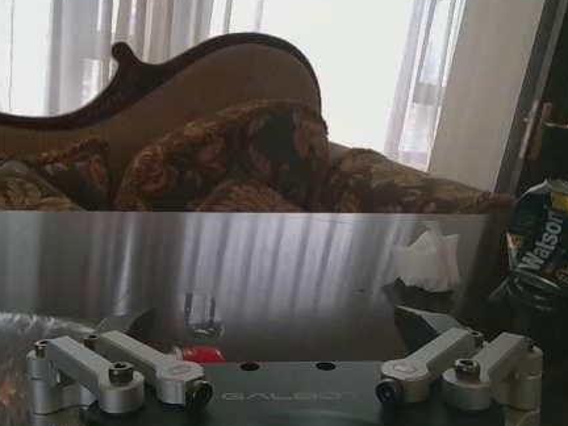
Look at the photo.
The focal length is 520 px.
The depth at the can located at 551,246 is 0.50 meters.
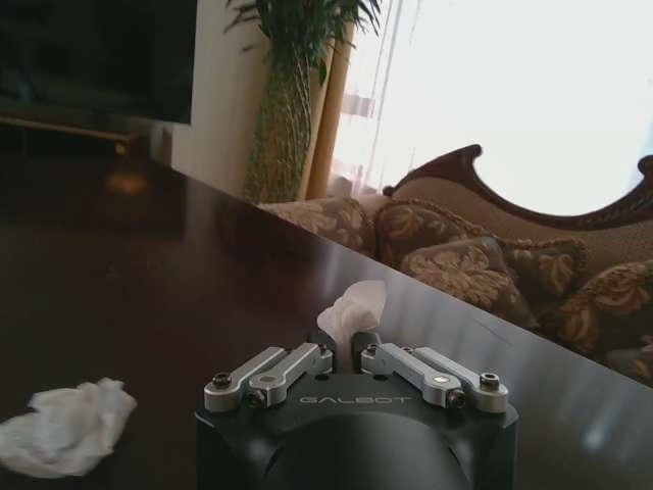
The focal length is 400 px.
The depth at the spot at 423,184 is 1.62 meters.
